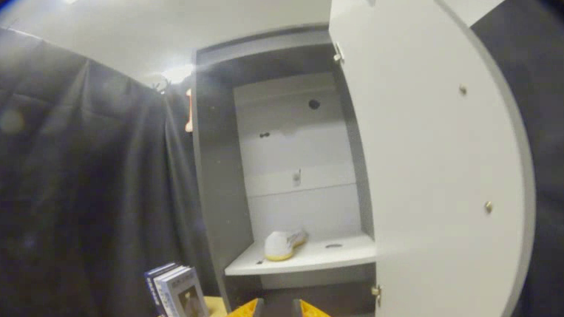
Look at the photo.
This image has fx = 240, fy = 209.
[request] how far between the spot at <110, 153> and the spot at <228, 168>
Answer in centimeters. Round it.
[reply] 56 cm
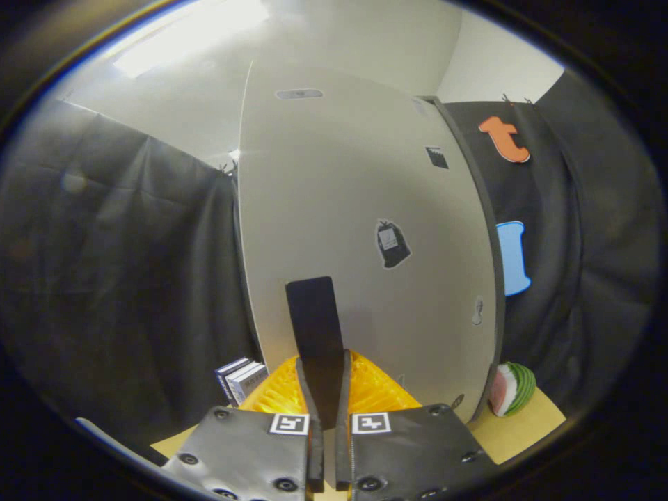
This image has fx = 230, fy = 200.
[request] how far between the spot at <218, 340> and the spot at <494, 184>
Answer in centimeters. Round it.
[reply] 127 cm
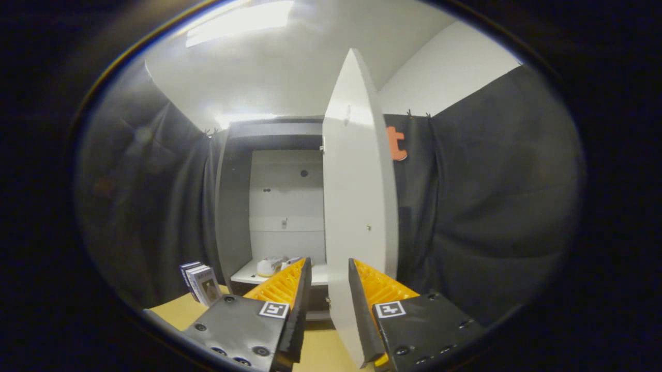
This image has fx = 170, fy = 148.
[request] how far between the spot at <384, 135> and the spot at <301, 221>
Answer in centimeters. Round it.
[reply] 65 cm
